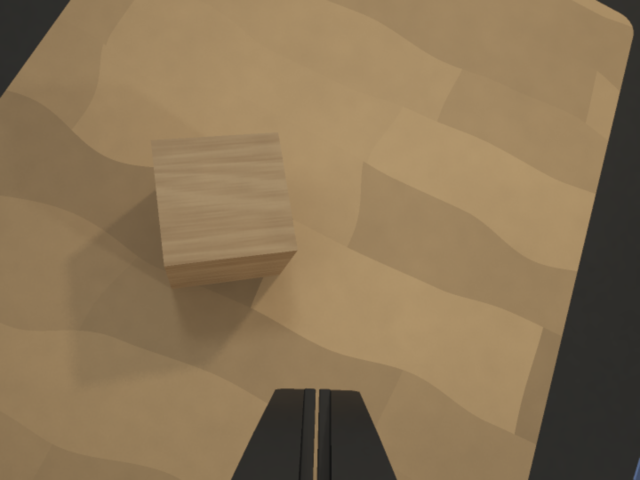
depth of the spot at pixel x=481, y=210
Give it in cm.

Maybe 26.8 cm.

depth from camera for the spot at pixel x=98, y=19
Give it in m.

I'd say 0.249 m.

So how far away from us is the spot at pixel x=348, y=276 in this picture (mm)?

It's 243 mm away.

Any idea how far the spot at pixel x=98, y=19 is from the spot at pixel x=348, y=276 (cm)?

Somewhere around 17.1 cm.

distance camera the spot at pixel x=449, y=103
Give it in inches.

Somewhere near 11.0 in.

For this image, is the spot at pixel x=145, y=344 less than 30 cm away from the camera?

yes

